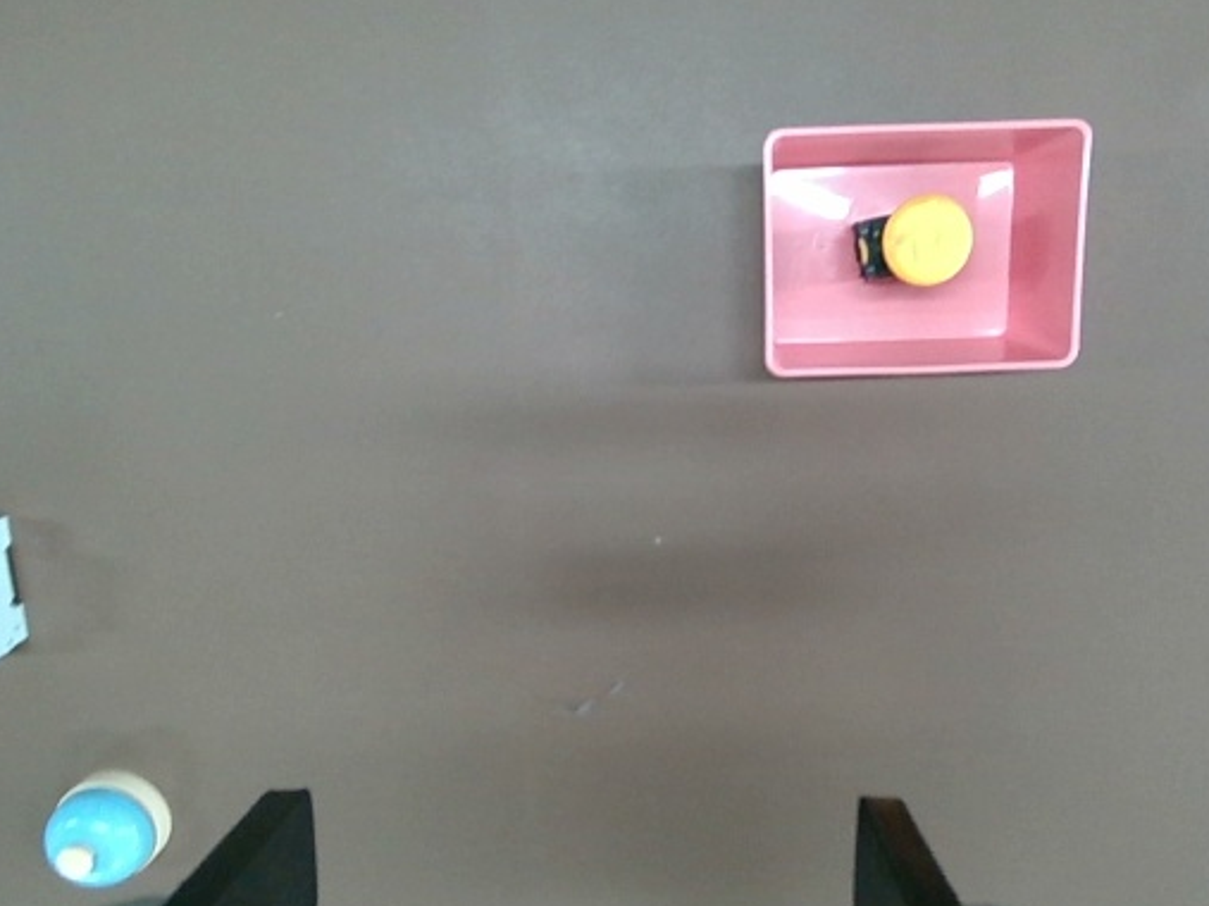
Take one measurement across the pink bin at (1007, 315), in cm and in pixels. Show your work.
True span ≈ 15.1 cm
Edge pixels: (766, 252), (1083, 244)
Span in the image = √((1083 - 766)² + (252 - 244)²) = 317 px
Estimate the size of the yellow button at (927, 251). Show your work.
True span ≈ 3.8 cm
Edge pixels: (927, 196), (927, 284)
Span in the image = 284 - 196 = 88 px
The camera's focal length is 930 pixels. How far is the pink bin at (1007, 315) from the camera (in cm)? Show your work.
Distance = focal length × true span / span in the image = 930 × 15.1 / 317 = 44.3 cm
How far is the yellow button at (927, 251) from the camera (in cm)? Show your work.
Distance = focal length × true span / span in the image = 930 × 3.8 / 88 = 40.2 cm
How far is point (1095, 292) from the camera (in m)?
0.485
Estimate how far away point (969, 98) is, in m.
0.465
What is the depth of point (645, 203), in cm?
47.7
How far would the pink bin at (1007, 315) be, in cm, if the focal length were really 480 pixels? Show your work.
Distance = focal length × true span / span in the image = 480 × 15.1 / 317 = 22.9 cm
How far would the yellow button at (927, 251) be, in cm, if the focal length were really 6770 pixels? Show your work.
Distance = focal length × true span / span in the image = 6770 × 3.8 / 88 = 292.3 cm
